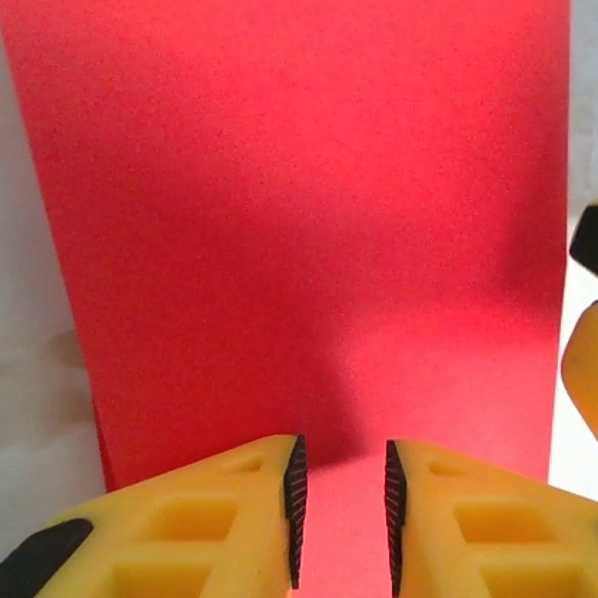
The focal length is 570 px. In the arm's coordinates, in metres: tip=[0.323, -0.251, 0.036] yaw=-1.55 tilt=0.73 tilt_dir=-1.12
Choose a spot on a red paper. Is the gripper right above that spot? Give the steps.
Red paper: at (296, 115)
Where the gripper would land: (303, 436)
Offset right in the image ~ -0.002 m
Offset up in the image ~ 0.057 m
Image right, in the arm's axes = (cos(yaw), sin(yaw)) = (cos(-1.55), sin(-1.55)) = (0.021, -1.000)
Image up, in the arm's axes = (-sin(yaw), cos(yaw)) = (1.000, 0.021)
Move = offset right * image right + offset up * image up = -0.002 * (0.021, -1.000) + 0.057 * (1.000, 0.021) = (0.057, 0.003) m
Target = tip + move = (0.323, -0.251) + (0.057, 0.003) = (0.380, -0.248) m
Distance to move = sqrt(0.057**2 + 0.003**2) = 0.057 m
Lined up (within 0.02 m)? 0.057 >= 0.02, so no
